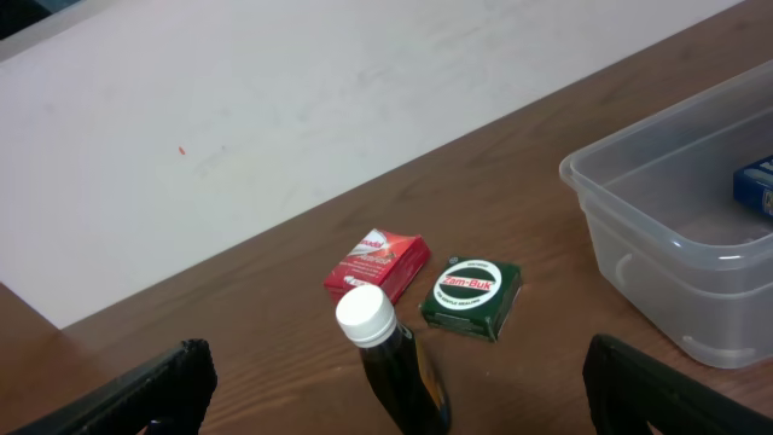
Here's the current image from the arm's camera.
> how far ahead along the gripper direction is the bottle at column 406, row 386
I'd say 9 centimetres.
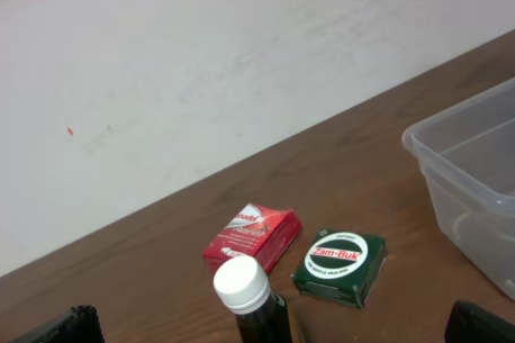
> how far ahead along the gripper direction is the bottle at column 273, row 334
I'd say 9 centimetres.
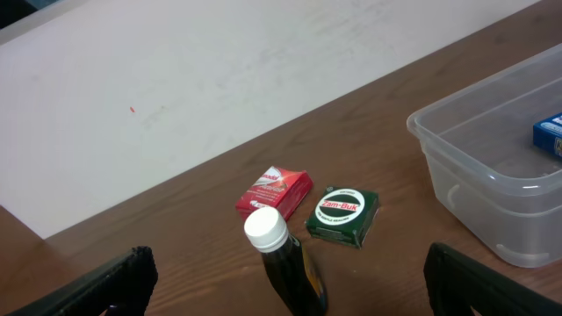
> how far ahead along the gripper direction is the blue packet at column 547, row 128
I'd say 20 centimetres.
